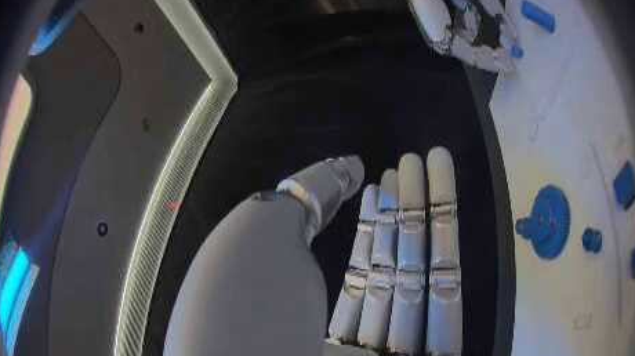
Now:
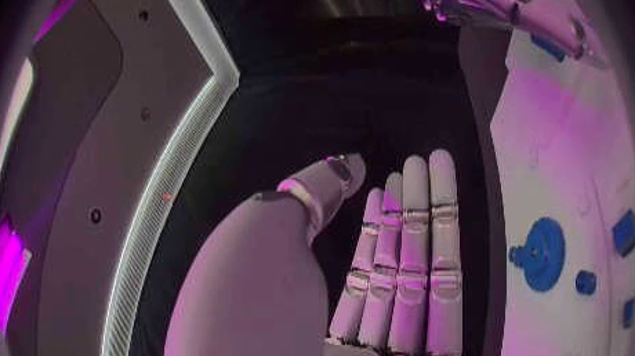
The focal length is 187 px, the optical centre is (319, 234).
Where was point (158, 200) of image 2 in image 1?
[163, 209]
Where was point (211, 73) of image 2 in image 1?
[210, 80]
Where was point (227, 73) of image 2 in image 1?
[225, 79]
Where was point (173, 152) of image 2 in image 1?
[175, 160]
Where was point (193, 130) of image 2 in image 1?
[195, 137]
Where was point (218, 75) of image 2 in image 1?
[217, 81]
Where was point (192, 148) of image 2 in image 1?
[194, 155]
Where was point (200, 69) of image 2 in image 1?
[198, 77]
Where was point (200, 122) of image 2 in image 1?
[201, 128]
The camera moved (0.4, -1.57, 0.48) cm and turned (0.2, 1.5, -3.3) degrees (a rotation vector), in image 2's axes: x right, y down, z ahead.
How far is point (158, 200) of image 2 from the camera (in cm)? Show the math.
Match in image 1: (163, 209)
Lens distortion: too large to triangulate
Depth ≈ 112.3 cm
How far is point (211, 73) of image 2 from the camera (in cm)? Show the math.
Match in image 1: (210, 80)
Lens distortion: too large to triangulate
Depth ≈ 122.4 cm
